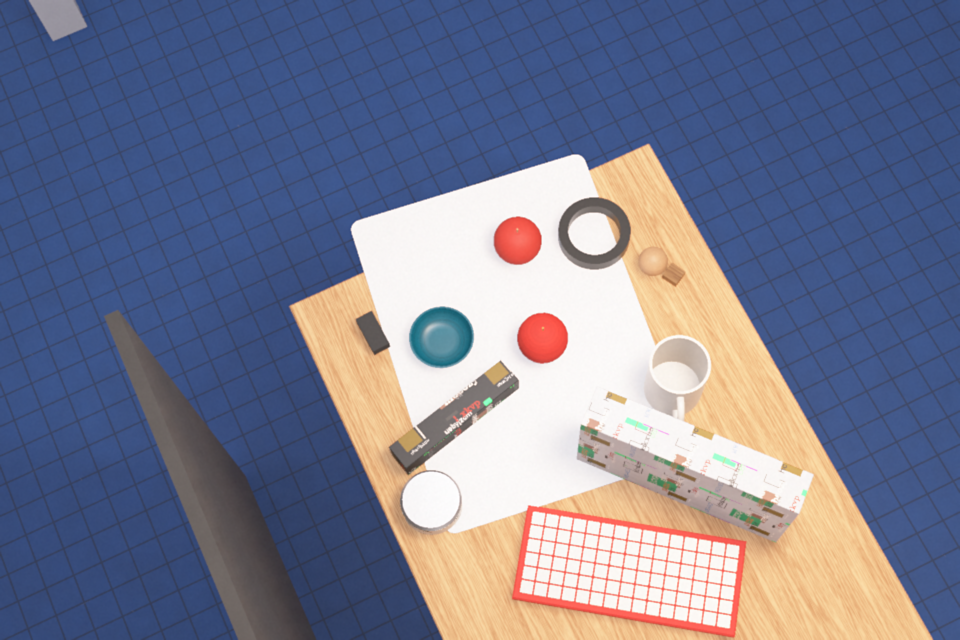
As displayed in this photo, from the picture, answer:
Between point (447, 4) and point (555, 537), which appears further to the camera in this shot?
point (447, 4)

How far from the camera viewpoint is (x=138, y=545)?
2.815 metres

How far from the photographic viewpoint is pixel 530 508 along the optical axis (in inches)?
81.17

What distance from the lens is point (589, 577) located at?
6.643 feet

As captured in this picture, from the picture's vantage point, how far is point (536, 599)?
202.0 cm

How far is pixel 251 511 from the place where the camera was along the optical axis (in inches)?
102.82

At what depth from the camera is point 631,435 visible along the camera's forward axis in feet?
6.273

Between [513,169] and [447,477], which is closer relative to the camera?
[447,477]

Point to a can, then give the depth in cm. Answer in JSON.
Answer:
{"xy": [431, 502], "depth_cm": 204.7}

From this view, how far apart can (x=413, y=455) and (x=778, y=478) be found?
498 mm

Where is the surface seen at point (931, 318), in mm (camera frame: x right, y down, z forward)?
(876, -3, 2913)

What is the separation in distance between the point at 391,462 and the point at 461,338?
0.672 ft

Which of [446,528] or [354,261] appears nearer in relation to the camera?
[446,528]

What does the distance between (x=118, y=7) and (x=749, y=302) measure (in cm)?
146.8

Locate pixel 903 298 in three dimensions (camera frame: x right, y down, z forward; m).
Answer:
(0.826, -0.042, 2.928)

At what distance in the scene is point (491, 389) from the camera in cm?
209.0

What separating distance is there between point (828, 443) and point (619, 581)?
37.27 inches

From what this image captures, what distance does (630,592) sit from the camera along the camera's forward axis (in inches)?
79.39
